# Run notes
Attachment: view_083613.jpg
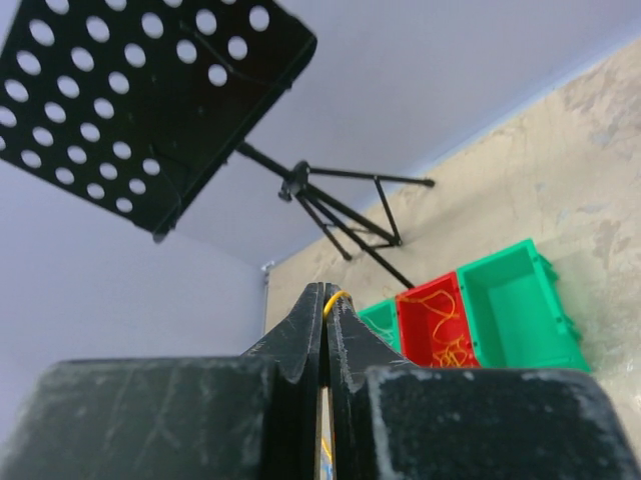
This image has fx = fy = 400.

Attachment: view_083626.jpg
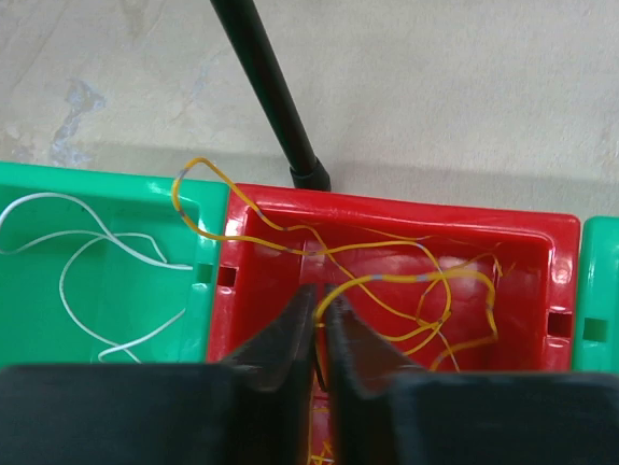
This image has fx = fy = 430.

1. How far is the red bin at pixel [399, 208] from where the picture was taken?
5.6 inches
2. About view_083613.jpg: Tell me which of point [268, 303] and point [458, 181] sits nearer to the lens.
point [458, 181]
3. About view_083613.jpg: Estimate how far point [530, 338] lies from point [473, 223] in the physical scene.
9.3 inches
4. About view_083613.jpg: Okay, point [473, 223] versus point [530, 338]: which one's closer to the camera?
point [530, 338]
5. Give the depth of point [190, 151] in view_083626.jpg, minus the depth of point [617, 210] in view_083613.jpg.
-11.7 inches
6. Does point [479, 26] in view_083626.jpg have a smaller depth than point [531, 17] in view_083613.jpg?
yep
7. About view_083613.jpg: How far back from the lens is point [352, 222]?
39.2 inches
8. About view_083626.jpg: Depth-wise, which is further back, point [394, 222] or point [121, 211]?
point [121, 211]
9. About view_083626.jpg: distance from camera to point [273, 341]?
3.6 inches
